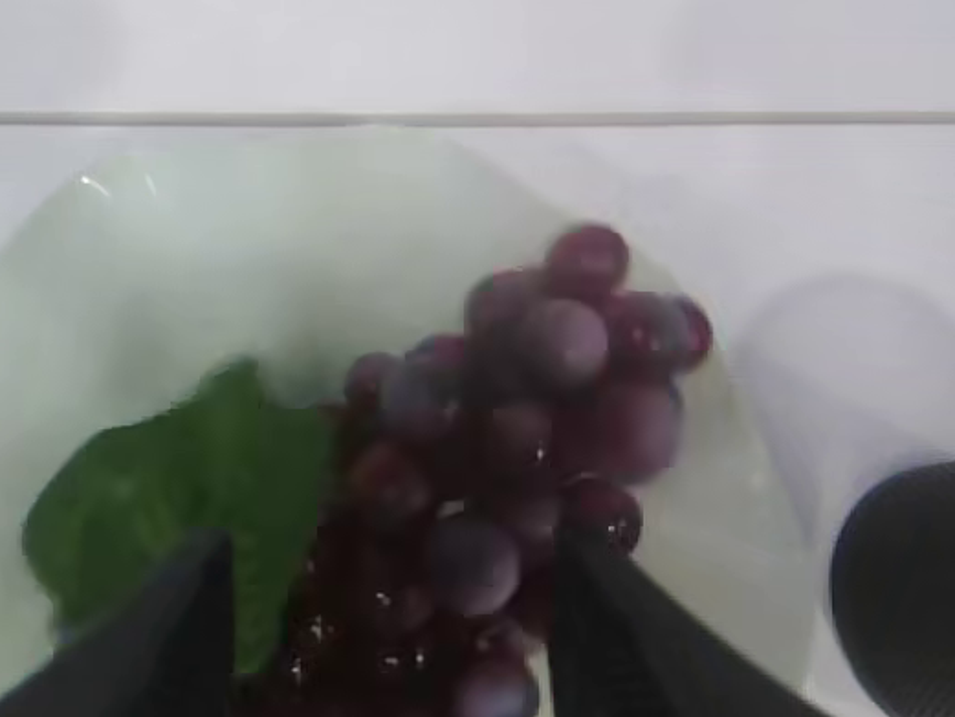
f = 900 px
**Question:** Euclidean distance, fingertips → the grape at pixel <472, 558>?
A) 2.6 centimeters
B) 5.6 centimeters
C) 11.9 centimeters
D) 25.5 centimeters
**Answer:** B)

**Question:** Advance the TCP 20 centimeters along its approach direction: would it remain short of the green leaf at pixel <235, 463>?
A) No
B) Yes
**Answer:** A)

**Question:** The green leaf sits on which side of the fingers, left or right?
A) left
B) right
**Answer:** A)

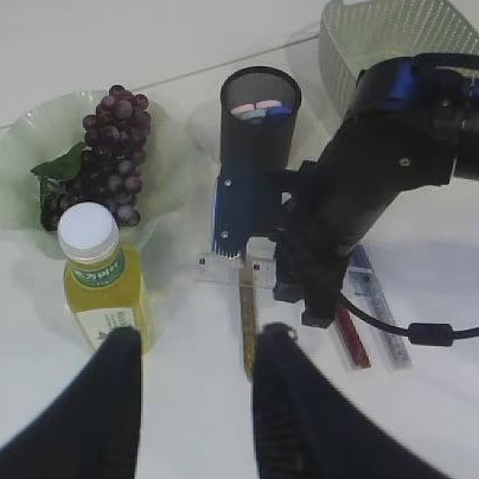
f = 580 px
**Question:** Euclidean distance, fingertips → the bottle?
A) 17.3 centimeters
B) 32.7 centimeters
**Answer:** B)

